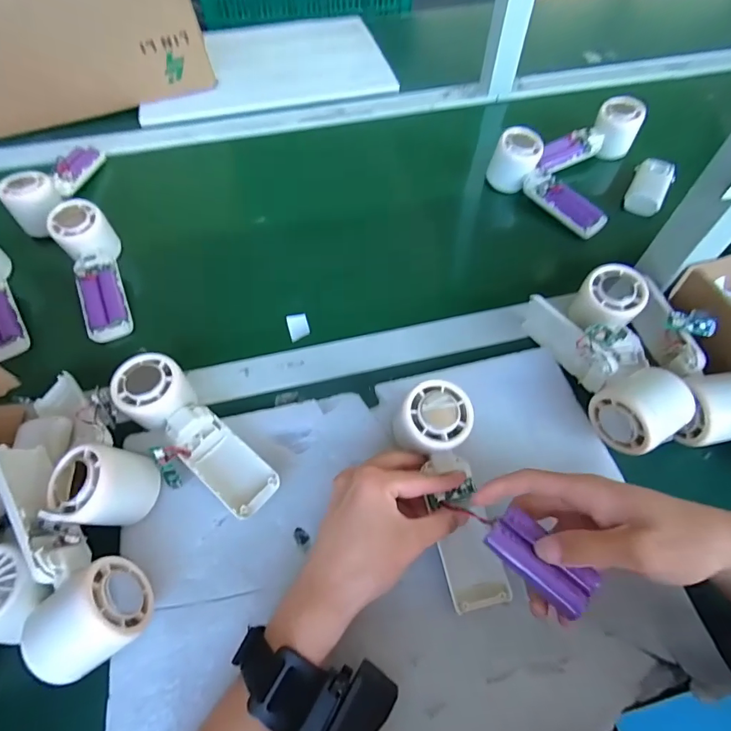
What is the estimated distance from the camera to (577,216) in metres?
0.52

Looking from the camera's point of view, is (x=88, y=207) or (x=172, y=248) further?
(x=172, y=248)

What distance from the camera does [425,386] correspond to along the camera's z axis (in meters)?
0.34

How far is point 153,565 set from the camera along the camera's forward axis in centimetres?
32.4

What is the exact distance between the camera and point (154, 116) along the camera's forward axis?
655mm

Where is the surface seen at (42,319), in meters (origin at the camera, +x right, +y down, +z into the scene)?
(-0.383, -0.055, 0.513)

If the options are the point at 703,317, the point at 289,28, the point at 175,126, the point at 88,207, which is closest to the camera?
the point at 703,317

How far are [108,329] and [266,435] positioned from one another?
0.21 m

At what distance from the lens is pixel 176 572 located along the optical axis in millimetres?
321

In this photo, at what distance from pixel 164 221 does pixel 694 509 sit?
0.89 meters

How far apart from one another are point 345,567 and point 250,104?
2.308 ft

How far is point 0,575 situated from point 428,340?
0.38m

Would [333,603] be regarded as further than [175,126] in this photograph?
No

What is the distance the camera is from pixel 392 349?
441 mm

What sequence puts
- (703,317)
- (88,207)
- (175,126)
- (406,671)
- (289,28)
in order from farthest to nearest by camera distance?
(289,28) → (175,126) → (88,207) → (703,317) → (406,671)

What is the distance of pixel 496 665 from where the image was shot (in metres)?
0.29

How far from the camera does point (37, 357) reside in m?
0.44

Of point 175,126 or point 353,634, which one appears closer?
point 353,634

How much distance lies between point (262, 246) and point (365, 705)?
0.84 m

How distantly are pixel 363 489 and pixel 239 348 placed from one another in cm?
74.5

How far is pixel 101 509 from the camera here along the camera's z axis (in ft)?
1.00

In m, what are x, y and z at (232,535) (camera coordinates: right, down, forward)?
(-0.104, 0.133, 0.338)

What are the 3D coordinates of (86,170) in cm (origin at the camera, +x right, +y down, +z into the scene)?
(-37.0, -25.8, 57.5)
